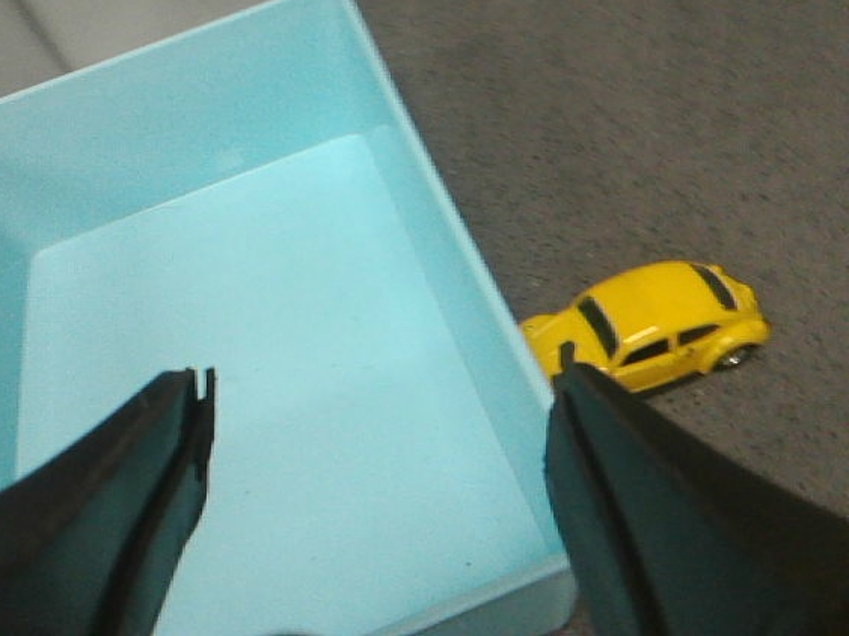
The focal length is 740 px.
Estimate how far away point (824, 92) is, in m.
0.393
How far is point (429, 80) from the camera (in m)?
0.480
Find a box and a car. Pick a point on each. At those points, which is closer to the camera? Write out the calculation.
Box: pixel (220, 198), depth ≈ 44.9 cm
Car: pixel (662, 323), depth ≈ 29.5 cm
Comparison: 29.5 < 44.9
Answer: car
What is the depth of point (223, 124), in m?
0.430
